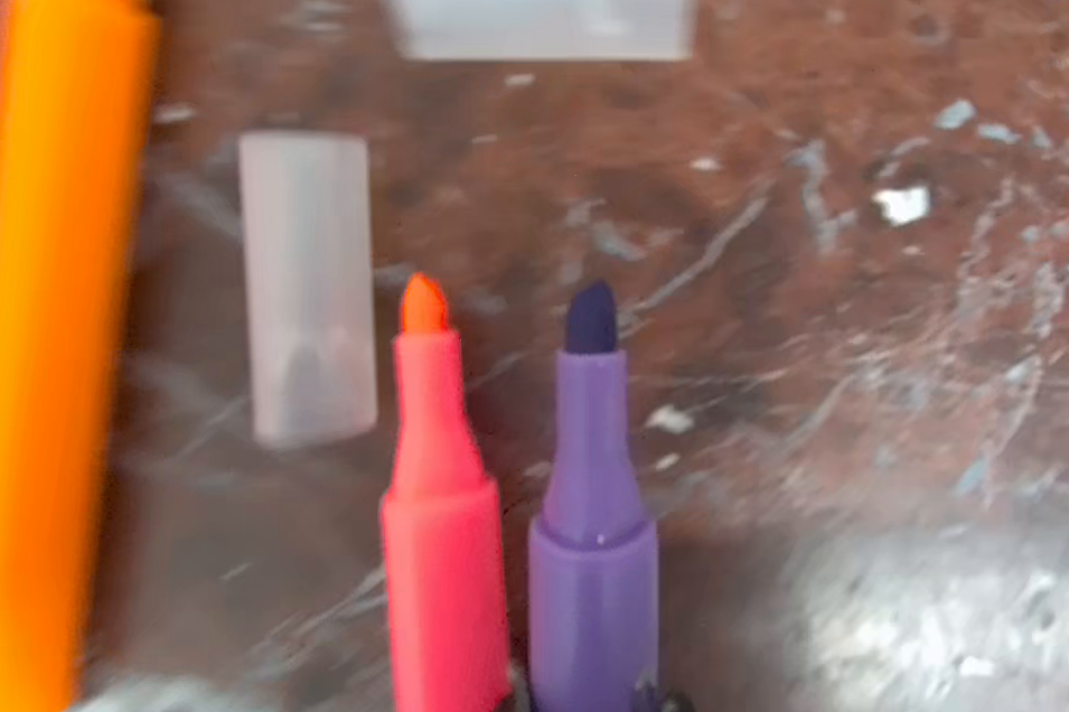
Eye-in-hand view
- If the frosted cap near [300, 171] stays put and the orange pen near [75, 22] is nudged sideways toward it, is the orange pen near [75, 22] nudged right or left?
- Right
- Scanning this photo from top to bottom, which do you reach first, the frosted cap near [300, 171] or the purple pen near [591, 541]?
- The frosted cap
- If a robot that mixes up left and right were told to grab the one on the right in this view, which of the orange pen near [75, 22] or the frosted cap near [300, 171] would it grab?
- The orange pen
